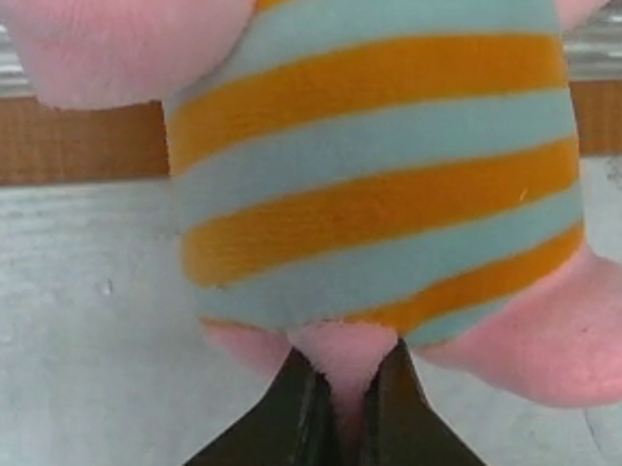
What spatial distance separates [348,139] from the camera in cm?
12.1

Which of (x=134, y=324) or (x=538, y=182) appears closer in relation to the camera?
(x=538, y=182)

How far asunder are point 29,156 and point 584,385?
132 mm

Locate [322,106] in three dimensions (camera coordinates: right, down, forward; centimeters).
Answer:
(0.2, -1.8, 12.1)

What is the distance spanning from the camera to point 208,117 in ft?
0.416

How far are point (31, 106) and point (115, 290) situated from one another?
54 millimetres

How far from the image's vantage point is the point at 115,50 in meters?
0.101

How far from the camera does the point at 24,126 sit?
19.7cm

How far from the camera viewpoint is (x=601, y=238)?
24.7 centimetres

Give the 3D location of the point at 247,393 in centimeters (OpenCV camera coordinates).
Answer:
(-1.7, 4.4, 23.3)

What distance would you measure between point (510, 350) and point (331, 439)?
56mm

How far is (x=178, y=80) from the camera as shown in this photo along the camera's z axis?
114 mm

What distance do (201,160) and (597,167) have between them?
0.503ft

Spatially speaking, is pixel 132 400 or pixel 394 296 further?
pixel 132 400

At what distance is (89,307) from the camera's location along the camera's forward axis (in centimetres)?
22.6

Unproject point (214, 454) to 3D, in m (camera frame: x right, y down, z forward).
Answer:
(-0.010, 0.024, 0.092)

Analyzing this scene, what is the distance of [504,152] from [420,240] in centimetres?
1.9

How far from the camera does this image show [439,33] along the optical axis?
4.78 inches

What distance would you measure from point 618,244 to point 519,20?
138mm

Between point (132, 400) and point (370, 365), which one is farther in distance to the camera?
point (132, 400)

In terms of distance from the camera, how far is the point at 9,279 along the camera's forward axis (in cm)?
22.2
